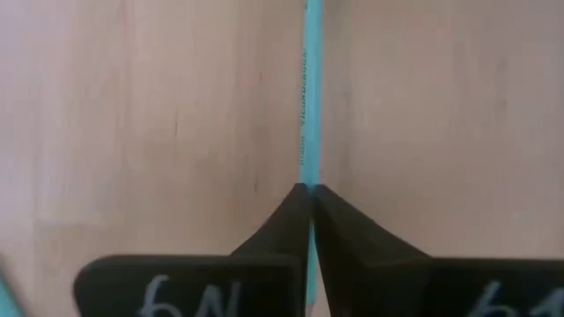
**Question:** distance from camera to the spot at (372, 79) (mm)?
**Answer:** 115 mm.

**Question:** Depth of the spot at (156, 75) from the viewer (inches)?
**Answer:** 4.6 in.

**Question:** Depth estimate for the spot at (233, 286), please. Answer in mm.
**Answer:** 35 mm.

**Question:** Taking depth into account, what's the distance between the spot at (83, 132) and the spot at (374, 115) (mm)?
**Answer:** 121 mm.

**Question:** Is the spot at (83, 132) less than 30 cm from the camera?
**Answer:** Yes.

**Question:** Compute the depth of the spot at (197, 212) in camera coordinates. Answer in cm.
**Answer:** 11.9 cm.

